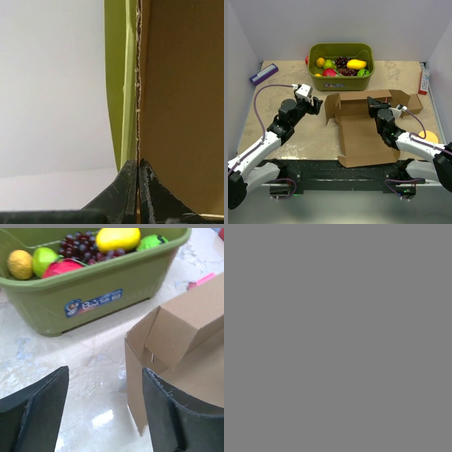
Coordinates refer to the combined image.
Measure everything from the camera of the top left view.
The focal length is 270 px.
the basket at x=119, y=70 camera distance = 60.5 centimetres
camera depth of point x=212, y=140 = 21.3 centimetres
distance the basket at x=119, y=70 to point x=192, y=195 = 39.6 centimetres
